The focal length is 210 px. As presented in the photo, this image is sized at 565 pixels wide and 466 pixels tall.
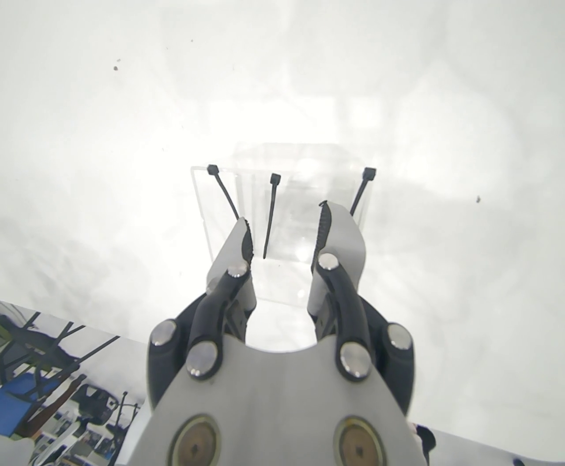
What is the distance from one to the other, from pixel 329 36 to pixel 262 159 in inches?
2.83

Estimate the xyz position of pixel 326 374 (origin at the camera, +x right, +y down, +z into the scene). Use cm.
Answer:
(1.2, 4.4, 5.8)

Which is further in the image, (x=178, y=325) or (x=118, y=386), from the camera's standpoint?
(x=118, y=386)

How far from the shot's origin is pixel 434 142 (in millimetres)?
111

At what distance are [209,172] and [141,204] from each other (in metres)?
0.127

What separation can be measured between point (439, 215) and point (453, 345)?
132 mm

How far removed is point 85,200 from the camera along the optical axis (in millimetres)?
195

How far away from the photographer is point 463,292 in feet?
0.493

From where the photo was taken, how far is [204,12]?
104 mm

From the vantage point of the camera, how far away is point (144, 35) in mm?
115

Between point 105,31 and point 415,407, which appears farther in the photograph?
point 415,407

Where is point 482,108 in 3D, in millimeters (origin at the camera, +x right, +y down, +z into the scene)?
(98, -57, 100)

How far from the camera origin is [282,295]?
0.195m

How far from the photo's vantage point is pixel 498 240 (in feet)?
0.419

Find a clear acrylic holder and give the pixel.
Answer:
[300,194]

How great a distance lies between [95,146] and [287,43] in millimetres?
172

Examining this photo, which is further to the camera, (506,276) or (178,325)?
(506,276)

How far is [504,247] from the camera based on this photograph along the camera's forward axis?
12.9cm
